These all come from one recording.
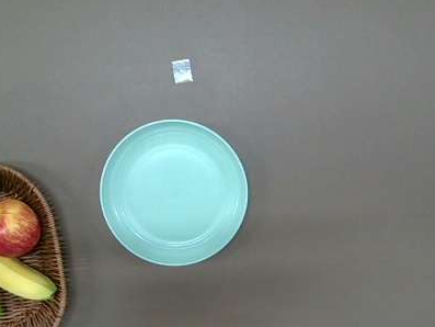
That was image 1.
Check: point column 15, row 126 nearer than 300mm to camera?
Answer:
No
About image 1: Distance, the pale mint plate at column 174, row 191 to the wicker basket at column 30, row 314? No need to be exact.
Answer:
274mm
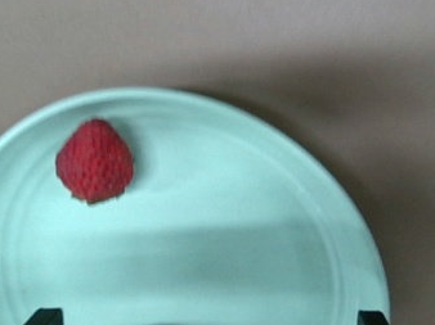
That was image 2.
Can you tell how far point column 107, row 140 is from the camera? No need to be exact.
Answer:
204mm
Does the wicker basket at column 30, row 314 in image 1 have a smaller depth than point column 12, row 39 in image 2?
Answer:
No
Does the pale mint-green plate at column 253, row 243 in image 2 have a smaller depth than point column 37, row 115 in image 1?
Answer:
Yes
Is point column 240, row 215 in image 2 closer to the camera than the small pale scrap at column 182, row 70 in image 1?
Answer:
Yes
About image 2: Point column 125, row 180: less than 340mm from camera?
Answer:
Yes
